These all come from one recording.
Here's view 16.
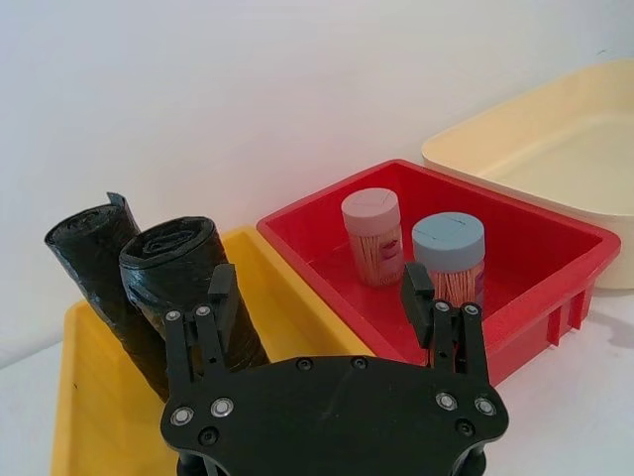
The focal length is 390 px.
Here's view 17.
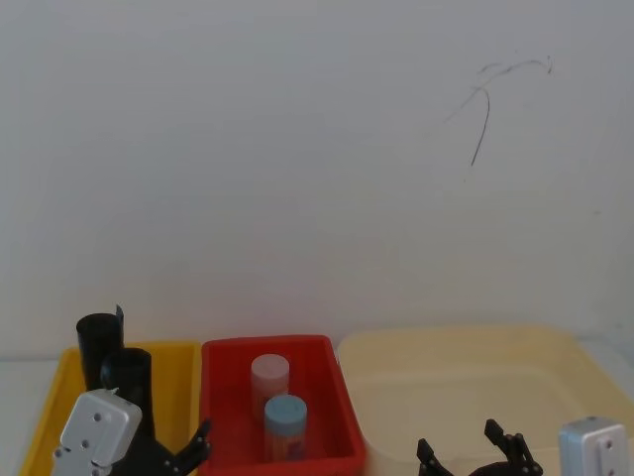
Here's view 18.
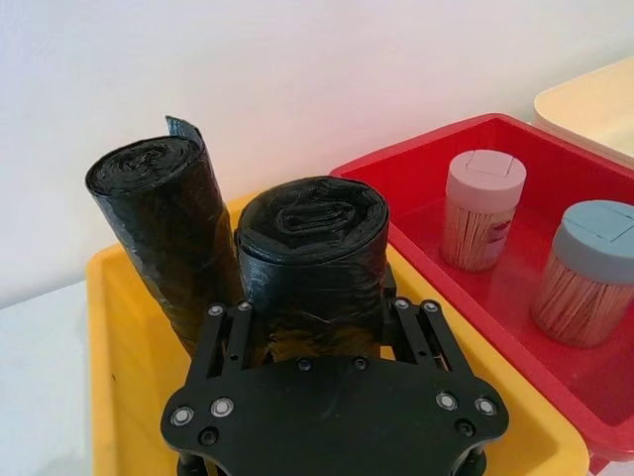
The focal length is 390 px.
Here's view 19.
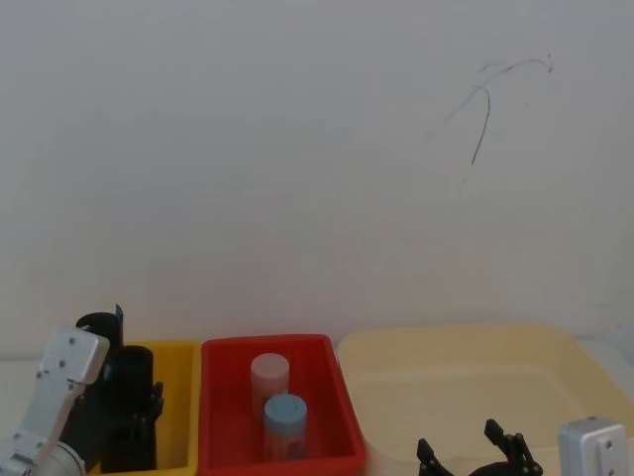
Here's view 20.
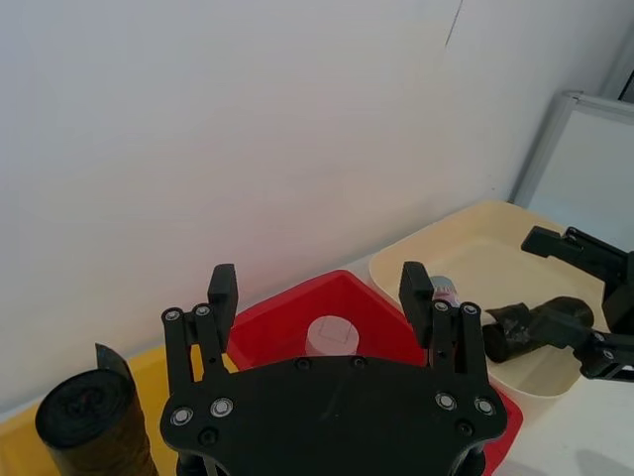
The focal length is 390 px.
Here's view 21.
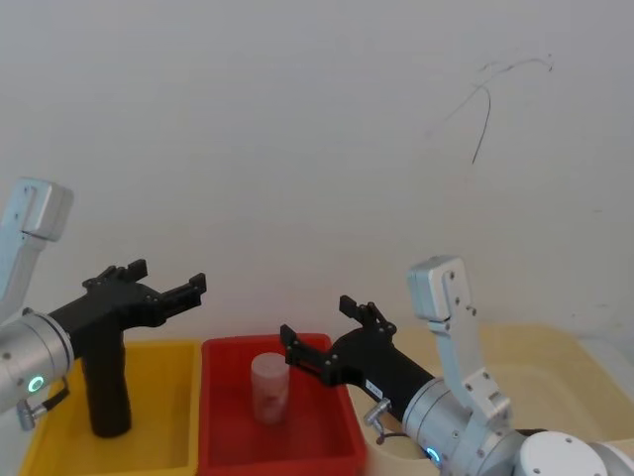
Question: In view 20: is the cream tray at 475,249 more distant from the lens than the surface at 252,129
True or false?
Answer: true

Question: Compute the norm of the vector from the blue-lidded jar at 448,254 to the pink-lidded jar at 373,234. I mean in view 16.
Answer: ~8.2 cm

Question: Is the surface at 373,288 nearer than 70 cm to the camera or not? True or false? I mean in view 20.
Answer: true

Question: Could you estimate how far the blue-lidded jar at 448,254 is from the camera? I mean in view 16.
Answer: ~25.6 cm

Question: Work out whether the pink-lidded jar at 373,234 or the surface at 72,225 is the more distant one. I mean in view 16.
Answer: the pink-lidded jar at 373,234

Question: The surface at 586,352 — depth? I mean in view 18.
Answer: ~24.3 cm

